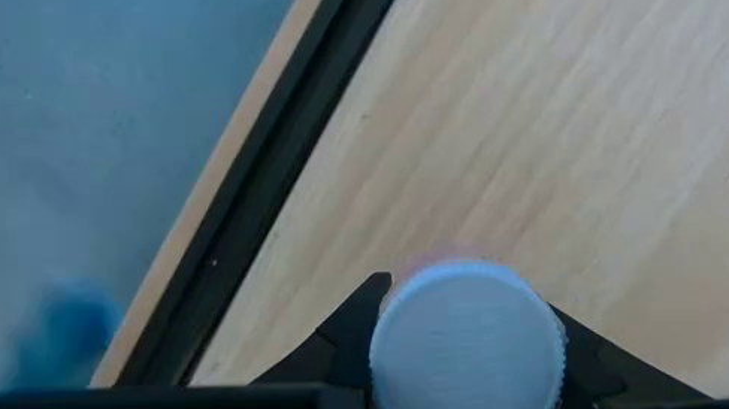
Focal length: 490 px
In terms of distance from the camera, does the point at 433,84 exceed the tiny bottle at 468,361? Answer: Yes
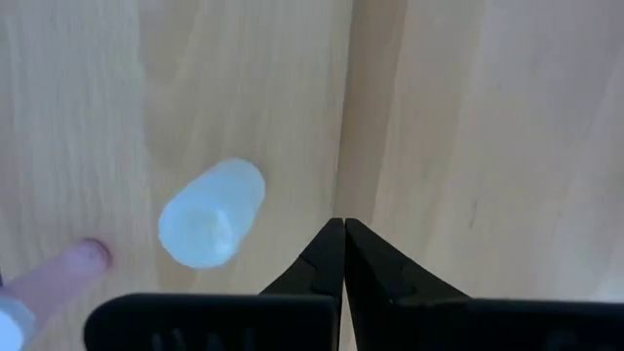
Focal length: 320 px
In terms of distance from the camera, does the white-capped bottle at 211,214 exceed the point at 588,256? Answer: No
